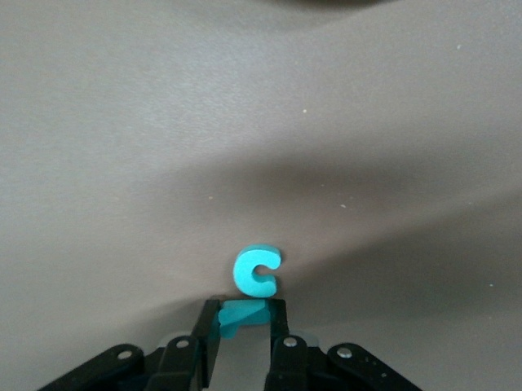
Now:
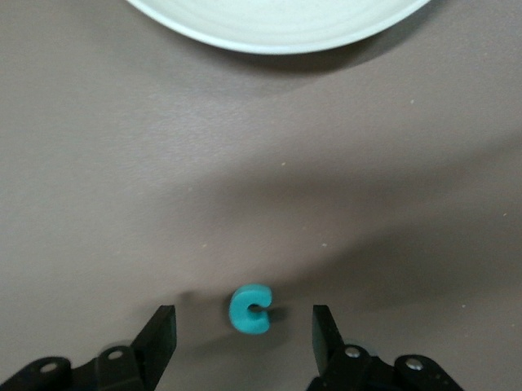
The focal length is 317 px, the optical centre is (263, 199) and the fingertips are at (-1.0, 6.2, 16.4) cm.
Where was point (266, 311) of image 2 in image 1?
[273, 274]
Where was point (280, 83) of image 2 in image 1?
[309, 16]
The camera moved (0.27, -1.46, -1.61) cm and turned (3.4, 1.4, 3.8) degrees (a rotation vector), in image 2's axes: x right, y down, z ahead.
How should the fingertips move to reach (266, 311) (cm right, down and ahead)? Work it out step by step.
In image 1: (273, 274)
Lens distortion: small
With the camera's turn undone = (273, 274) rotated by (-3.4, -1.4, -3.8) degrees = (271, 294)
Shift in y = 294 - 311 = -17 px
Pixels from centre = 294 - 199 = 95 px
Depth = (focal length * move down - pixels from centre * move ahead) / shift = (317 * (-1.46) - 95 * (-1.61)) / (-17) = (-462.82 - (-152.95)) / (-17) = -309.87 / (-17) = 18.2 cm
Right of the camera = (x - centre x) * depth / focal length = (266 - 263) * 18.2 / 317 = 0.2 cm
Down from the camera = (y - centre y) * depth / focal length = (311 - 199) * 18.2 / 317 = 6.4 cm
Offset = (right, down, depth) - fingertips = (0.2, 6.4, 18.2) - (-1.0, 6.2, 16.4) = (1.2, 0.2, 1.8) cm
Between the fingers? no
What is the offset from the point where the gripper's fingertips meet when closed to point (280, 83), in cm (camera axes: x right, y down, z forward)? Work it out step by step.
In image 1: (309, 16)
Lens distortion: small
With the camera's turn undone = (309, 16) rotated by (-3.4, -1.4, -3.8) degrees = (289, 38)
Shift in y = 38 - 83 = -45 px
Pixels from centre = 38 - 199 = -161 px
Depth = (focal length * move down - pixels from centre * move ahead) / shift = (317 * (-1.46) - (-161) * (-1.61)) / (-45) = (-462.82 - 259.21) / (-45) = -722.03 / (-45) = 16.0 cm
Right of the camera = (x - centre x) * depth / focal length = (280 - 263) * 16.0 / 317 = 0.9 cm
Down from the camera = (y - centre y) * depth / focal length = (83 - 199) * 16.0 / 317 = -5.9 cm
Offset = (right, down, depth) - fingertips = (0.9, -5.9, 16.0) - (-1.0, 6.2, 16.4) = (1.9, -12.1, -0.4) cm
Between the fingers? no
